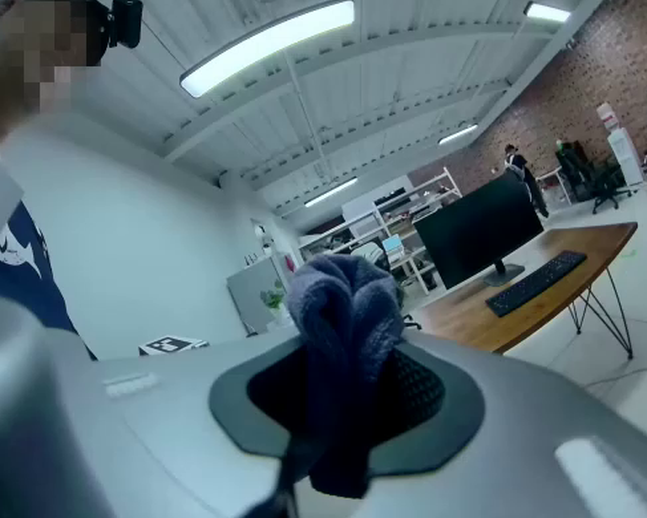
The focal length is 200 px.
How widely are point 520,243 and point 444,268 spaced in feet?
1.38

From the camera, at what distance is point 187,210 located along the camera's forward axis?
176.7cm

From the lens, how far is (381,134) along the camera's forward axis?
120.53 inches

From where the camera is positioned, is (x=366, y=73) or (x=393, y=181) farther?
(x=393, y=181)

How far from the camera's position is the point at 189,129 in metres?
1.49

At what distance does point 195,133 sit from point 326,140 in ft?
6.19

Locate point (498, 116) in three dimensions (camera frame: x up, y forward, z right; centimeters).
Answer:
(323.2, 283.1, 404.6)

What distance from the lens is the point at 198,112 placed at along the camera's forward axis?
143.8cm

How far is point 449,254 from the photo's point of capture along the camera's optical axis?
2.713 feet

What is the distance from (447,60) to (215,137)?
10.364 ft

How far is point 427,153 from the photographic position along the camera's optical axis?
152.49 inches

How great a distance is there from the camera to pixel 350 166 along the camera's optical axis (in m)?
3.89

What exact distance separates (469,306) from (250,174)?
10.201ft

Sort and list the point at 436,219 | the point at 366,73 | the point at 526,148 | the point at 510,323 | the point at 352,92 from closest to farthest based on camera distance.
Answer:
the point at 510,323, the point at 436,219, the point at 366,73, the point at 352,92, the point at 526,148

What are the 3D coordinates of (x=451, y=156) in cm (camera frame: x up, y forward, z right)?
(253.7, 396.1, 318.5)

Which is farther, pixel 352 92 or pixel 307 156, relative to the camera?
pixel 307 156

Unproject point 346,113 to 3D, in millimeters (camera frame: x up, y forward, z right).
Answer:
(1956, 2255, 259)

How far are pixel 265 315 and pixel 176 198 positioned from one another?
135.5cm

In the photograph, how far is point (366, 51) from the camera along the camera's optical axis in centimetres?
120.6

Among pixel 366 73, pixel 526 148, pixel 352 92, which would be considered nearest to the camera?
pixel 366 73

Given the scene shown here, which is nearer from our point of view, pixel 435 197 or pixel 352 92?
pixel 352 92

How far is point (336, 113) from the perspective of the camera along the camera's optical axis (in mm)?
2202

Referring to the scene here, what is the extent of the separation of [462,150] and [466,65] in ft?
8.72
